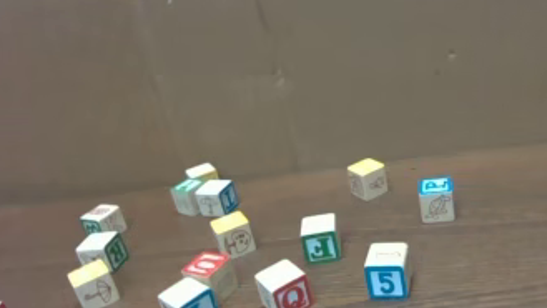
From the image, the width of the blue-marked cube is estimated at 1.3 inches.
In camera coordinates, the blue-marked cube has a depth of 15.5 inches.
